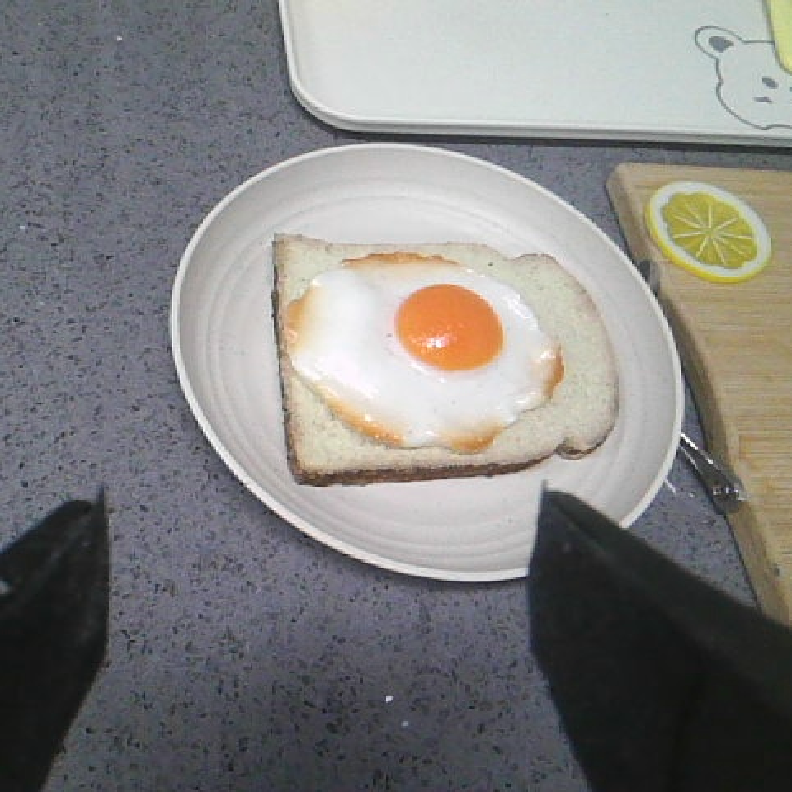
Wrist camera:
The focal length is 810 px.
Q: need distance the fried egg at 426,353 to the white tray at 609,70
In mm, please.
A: The fried egg at 426,353 and the white tray at 609,70 are 266 millimetres apart.
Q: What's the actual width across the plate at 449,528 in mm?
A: The width of the plate at 449,528 is 194 millimetres.
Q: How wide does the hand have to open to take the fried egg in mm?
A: The real-world width of the fried egg is close to 89 millimetres.
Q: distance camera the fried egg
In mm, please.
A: The fried egg has a depth from the camera of 304 millimetres.
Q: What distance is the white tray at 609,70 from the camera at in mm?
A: From the lens, the white tray at 609,70 is about 469 millimetres away.
